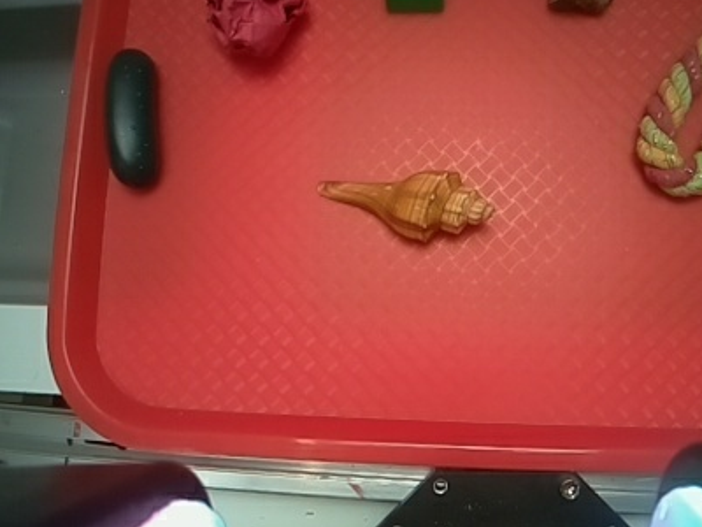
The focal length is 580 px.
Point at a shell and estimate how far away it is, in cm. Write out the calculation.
Pixel: (411, 202)
Endpoints: (405, 180), (411, 242)
Apparent size = sqrt((411 - 405)**2 + (242 - 180)**2) = 62 px
Real size ~ 2.9 cm
Distance = focal length * real size / apparent size = 580 * 2.9 / 62 = 27.1 cm
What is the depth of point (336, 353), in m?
0.29
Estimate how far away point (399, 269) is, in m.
0.29
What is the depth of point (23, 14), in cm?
32.2
